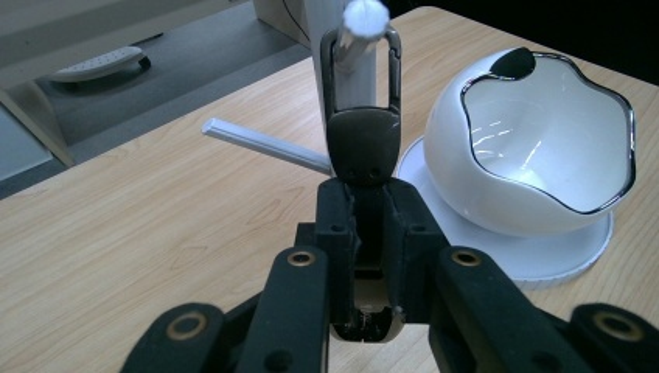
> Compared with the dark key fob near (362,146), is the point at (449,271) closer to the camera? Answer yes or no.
yes
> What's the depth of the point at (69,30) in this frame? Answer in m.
1.074 m
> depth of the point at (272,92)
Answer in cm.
41.9 cm
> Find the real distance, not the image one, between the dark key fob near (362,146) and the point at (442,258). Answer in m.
0.046 m
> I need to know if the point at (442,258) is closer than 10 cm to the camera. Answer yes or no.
yes
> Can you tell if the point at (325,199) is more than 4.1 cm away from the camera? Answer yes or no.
yes
